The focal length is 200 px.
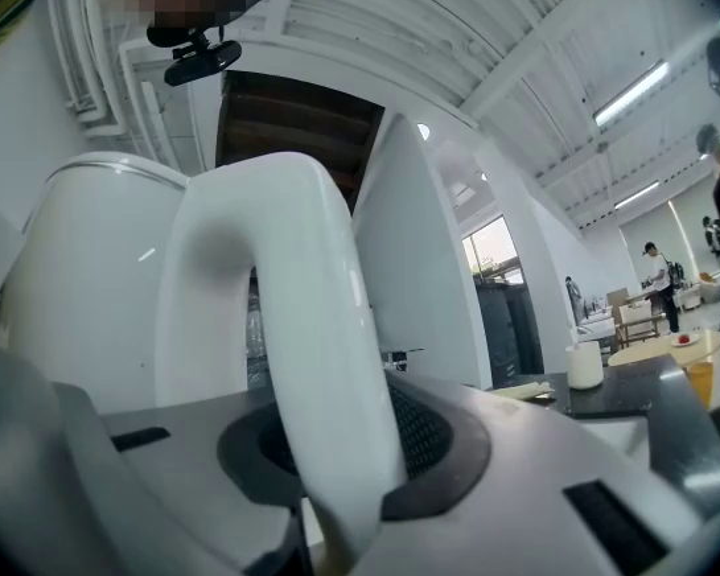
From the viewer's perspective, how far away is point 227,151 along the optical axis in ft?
4.18

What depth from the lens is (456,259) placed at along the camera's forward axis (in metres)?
0.95

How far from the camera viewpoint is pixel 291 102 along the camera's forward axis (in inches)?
44.92

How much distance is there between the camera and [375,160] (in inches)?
68.33

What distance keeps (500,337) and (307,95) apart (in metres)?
2.34

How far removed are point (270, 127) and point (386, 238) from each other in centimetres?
135.5

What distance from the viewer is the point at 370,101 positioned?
1.18 metres

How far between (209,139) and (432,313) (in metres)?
2.24

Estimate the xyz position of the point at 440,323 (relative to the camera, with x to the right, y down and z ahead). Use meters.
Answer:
(0.436, 0.192, 1.035)

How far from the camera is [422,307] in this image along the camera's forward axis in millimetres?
1172

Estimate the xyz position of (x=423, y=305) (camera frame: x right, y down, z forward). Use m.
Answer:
(0.378, 0.108, 1.160)

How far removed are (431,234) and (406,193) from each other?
43.5 centimetres

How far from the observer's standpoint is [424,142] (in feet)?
4.12

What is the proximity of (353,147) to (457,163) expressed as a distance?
4356 mm

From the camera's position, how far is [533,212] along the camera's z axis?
1.24 m

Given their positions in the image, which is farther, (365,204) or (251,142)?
(365,204)

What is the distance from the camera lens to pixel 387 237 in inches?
60.54

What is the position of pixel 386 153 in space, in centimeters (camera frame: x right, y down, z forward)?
(24.2, -120.2, 157.0)

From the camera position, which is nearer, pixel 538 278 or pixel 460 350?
pixel 460 350

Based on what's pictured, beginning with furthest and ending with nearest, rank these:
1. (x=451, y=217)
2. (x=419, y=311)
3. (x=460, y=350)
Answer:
(x=419, y=311) → (x=451, y=217) → (x=460, y=350)

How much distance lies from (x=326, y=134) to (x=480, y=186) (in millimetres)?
5822

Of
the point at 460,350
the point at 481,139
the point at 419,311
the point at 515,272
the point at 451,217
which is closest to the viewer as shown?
the point at 460,350

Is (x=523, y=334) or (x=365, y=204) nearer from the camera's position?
(x=523, y=334)
